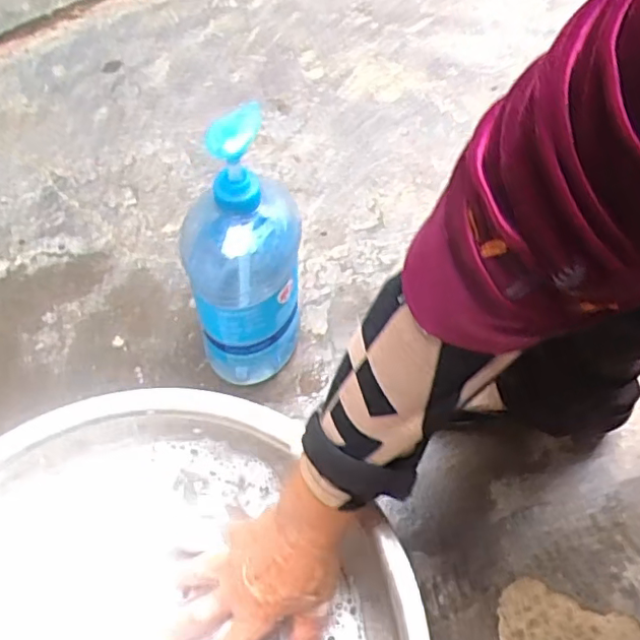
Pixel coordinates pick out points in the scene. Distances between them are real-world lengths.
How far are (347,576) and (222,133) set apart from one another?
35.0 cm

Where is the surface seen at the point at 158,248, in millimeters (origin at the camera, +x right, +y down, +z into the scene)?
(-190, -85, 715)

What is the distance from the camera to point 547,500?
0.569m

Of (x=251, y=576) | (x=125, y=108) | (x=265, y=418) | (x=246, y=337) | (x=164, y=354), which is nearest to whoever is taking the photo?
(x=251, y=576)

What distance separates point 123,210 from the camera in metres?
0.747

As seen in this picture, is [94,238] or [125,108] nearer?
[94,238]

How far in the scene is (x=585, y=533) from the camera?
0.550 m

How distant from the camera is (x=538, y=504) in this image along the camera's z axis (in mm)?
565

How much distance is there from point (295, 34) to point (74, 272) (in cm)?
57.0

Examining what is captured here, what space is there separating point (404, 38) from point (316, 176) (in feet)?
1.237

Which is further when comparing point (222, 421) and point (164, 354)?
point (164, 354)

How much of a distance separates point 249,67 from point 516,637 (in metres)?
0.839

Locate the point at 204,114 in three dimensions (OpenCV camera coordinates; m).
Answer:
(-0.166, -0.297, 0.871)

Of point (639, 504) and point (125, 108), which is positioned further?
point (125, 108)

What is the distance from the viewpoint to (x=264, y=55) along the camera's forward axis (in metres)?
0.962

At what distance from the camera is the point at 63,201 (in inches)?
29.64

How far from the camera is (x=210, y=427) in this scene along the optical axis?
496 millimetres

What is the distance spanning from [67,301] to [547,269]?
23.05 inches

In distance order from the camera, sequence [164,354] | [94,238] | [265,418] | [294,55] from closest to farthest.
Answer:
[265,418]
[164,354]
[94,238]
[294,55]

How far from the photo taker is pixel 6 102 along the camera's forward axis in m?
0.844

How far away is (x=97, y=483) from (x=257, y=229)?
25.1 cm

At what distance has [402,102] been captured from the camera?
894mm

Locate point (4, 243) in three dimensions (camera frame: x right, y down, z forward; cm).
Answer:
(-37.5, -9.1, 72.1)
